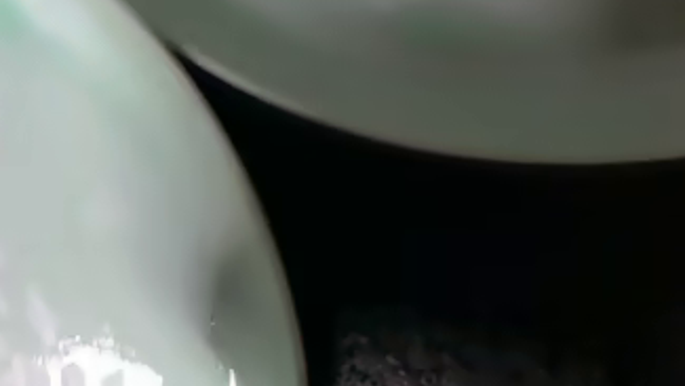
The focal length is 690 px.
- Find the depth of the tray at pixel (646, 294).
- About 11.3 centimetres.
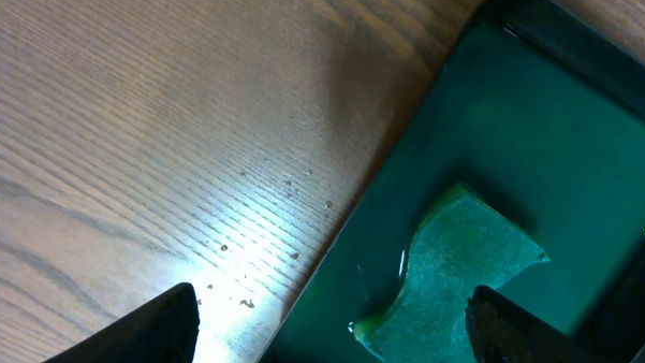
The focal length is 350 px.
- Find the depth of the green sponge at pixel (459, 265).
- About 20.2 centimetres.
